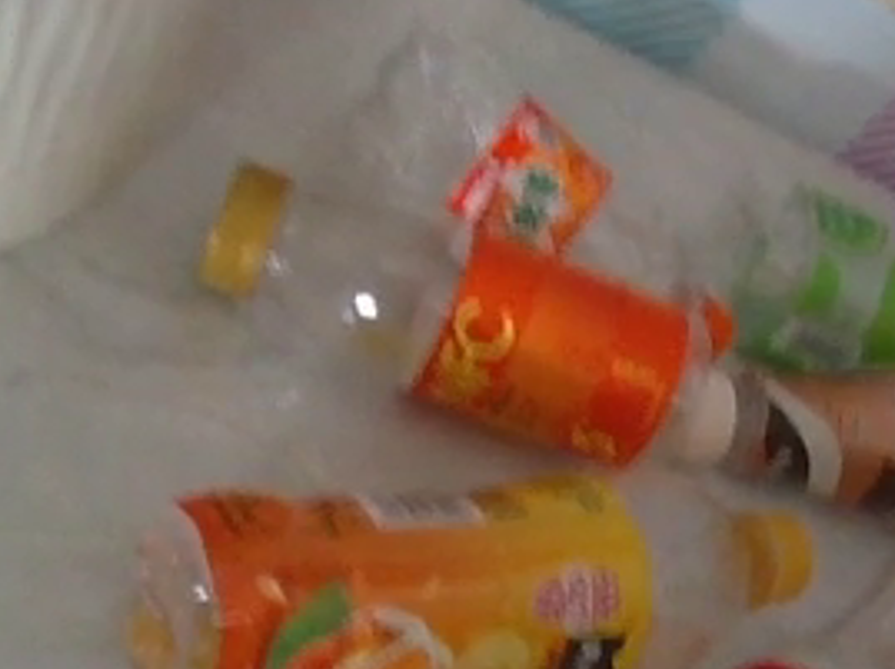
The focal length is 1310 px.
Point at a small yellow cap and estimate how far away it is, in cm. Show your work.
Pixel: (261, 191)
Endpoints: (221, 290), (268, 169)
Span in the image = √((268 − 221)² + (290 − 169)²) = 130 px
Actual span ≈ 3.9 cm
Depth = focal length × actual span ÷ span in the image = 1310 × 3.9 ÷ 130 = 39.3 cm
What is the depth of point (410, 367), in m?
0.40
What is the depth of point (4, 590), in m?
0.33
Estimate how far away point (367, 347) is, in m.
0.41
